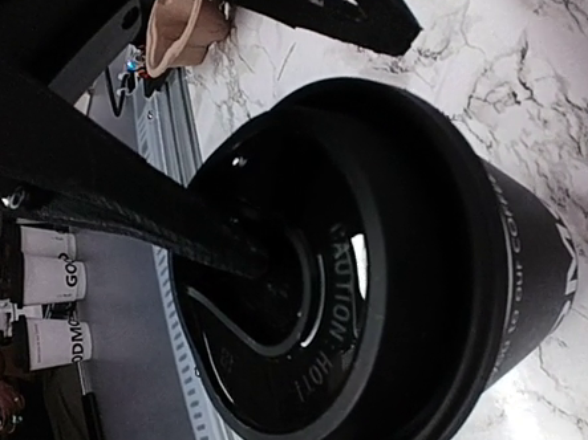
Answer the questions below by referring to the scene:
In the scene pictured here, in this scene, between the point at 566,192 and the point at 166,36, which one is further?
the point at 166,36

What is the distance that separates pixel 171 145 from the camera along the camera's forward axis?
1.432 ft

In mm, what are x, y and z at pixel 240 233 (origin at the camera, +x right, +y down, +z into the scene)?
(-10, 3, 86)

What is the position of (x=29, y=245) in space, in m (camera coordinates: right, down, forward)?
(-0.439, 0.039, 0.675)

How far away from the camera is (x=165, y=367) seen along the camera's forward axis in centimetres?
42.4

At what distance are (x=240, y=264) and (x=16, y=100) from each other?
5.0cm

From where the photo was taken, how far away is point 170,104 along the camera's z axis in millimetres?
450

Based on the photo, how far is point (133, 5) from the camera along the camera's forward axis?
12.1 cm

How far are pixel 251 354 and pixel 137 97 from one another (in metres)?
0.507

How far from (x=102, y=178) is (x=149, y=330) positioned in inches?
16.58

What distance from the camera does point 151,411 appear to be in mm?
455

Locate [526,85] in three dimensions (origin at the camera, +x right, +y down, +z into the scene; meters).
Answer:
(0.096, -0.058, 0.169)

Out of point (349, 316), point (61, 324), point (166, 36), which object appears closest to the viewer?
point (349, 316)

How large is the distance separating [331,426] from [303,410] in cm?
1.2

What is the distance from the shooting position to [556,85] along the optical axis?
6.22 inches

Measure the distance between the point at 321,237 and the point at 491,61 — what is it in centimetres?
14.7

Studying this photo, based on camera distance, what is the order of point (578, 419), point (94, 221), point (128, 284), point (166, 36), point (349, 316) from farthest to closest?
point (128, 284), point (166, 36), point (578, 419), point (94, 221), point (349, 316)

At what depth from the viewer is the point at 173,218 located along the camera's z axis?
79 millimetres

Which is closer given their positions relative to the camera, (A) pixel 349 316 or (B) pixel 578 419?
(A) pixel 349 316

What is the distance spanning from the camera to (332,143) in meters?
0.078

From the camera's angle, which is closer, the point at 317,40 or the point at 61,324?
the point at 317,40

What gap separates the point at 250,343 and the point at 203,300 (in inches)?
0.77

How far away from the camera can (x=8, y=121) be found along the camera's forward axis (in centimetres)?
6.3
